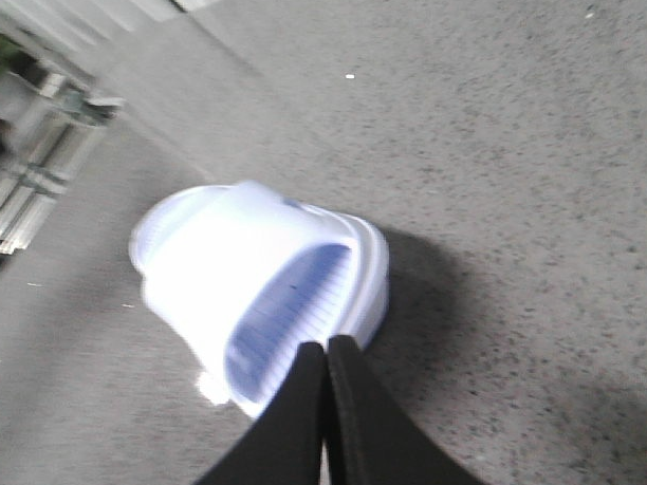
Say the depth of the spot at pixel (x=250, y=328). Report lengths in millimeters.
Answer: 214 millimeters.
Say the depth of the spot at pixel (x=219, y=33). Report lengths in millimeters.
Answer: 701 millimeters.
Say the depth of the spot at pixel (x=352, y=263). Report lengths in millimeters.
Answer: 210 millimeters.
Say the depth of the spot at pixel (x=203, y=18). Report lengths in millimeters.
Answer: 785 millimeters.
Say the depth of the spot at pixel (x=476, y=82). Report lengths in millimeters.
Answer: 324 millimeters.
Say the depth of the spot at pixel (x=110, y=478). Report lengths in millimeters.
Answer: 360 millimeters.
